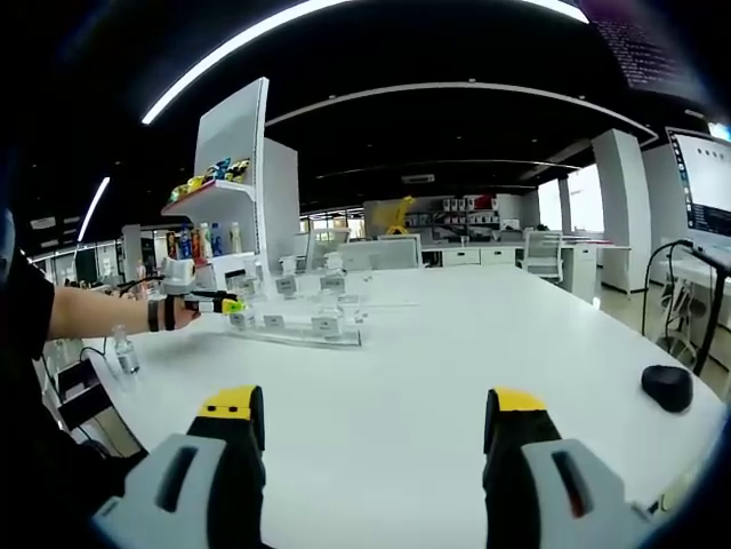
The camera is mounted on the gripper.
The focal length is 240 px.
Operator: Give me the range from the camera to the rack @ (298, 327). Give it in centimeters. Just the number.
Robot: 42.7
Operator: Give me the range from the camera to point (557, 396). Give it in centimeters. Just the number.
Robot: 19.2
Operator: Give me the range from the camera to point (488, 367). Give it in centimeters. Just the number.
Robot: 29.1
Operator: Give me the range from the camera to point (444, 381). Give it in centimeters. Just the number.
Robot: 27.9
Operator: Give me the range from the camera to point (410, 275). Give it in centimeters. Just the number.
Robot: 105.8
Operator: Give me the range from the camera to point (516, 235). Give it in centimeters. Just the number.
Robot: 397.2
